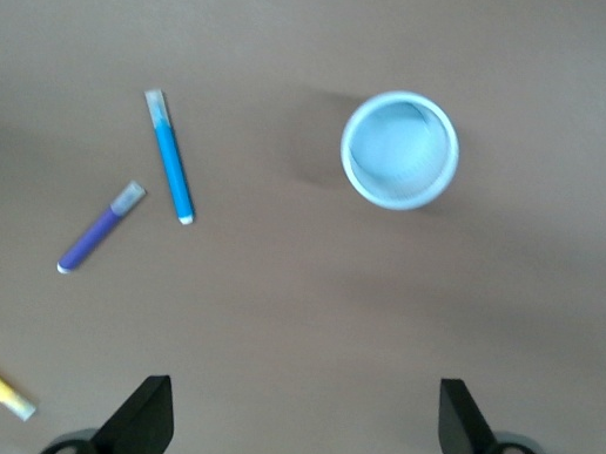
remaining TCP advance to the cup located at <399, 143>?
29.7 cm.
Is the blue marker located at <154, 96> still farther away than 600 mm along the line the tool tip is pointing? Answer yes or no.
No.
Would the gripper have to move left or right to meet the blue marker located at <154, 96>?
Left.
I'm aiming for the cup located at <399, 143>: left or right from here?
Right.
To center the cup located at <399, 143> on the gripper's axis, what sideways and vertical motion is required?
Right 7.1 cm and up 10.6 cm.
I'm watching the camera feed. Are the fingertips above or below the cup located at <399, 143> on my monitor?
Below.
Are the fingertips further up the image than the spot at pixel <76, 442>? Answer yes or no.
Yes.
